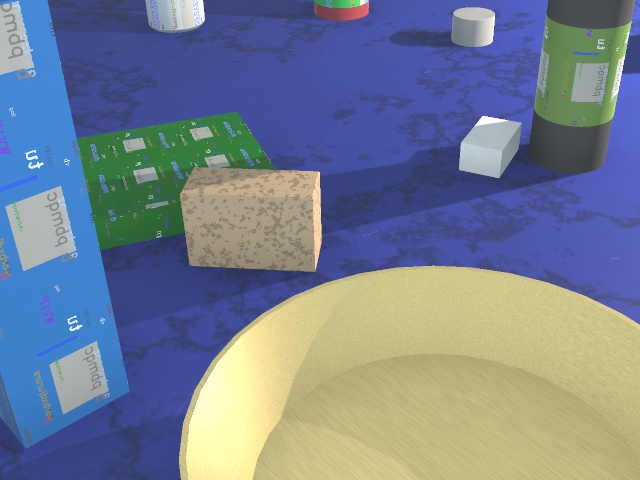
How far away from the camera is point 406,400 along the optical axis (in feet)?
1.37

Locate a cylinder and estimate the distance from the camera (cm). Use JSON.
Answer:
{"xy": [473, 27], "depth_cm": 85.4}

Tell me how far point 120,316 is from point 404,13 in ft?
2.03

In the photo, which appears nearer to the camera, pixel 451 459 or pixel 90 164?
pixel 451 459

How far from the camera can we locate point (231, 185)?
508mm

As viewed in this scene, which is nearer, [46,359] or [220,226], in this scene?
[46,359]

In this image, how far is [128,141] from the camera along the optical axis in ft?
2.09

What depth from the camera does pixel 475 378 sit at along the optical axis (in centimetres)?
43.1

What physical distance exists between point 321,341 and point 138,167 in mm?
242

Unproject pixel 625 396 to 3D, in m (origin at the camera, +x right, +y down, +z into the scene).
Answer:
(0.151, 0.078, 0.398)

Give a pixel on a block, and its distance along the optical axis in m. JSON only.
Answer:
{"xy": [490, 146], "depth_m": 0.615}

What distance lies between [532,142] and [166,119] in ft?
1.06

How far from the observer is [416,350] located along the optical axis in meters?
0.45

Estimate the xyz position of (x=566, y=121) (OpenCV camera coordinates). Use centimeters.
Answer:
(18.6, -8.9, 60.4)

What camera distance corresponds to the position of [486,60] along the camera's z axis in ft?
2.73

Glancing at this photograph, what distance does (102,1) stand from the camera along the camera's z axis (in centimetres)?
104.0

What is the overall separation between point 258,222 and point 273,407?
0.455 feet

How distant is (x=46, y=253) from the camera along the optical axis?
0.36 metres

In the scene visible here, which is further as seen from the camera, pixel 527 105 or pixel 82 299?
pixel 527 105
